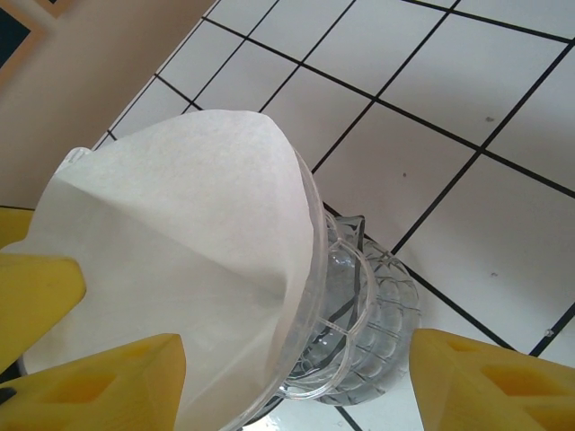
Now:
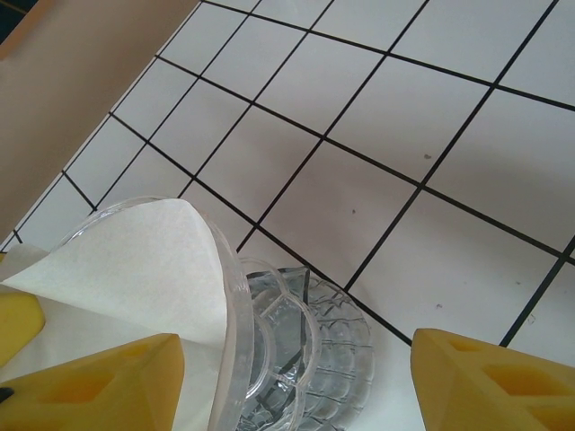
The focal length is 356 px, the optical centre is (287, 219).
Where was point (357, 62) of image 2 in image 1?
[414, 21]
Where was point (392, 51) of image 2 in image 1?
[455, 8]
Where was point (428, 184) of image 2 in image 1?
[488, 148]
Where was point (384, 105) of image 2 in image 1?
[444, 65]
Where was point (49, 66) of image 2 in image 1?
[100, 26]
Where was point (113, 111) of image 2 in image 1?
[159, 73]
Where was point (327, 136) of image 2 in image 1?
[379, 97]
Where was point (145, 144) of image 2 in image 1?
[190, 104]
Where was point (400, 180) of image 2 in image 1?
[457, 144]
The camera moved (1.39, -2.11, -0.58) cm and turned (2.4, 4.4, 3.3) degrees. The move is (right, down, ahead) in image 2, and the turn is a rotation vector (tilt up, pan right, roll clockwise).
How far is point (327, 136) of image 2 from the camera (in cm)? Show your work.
Match in image 1: (379, 97)
Lens distortion: small
With the camera's turn undone = (379, 97) rotated by (-2.4, -4.4, -3.3) degrees = (343, 111)
Shift in y = 111 − 136 = -25 px
Pixels from centre = 111 − 219 = -108 px
Depth = (focal length × move down − pixels from centre × move ahead) / shift = (356 × (-2.11) − (-108) × (-0.58)) / (-25) = (-751.16 − 62.64) / (-25) = -813.8 / (-25) = 32.6 cm
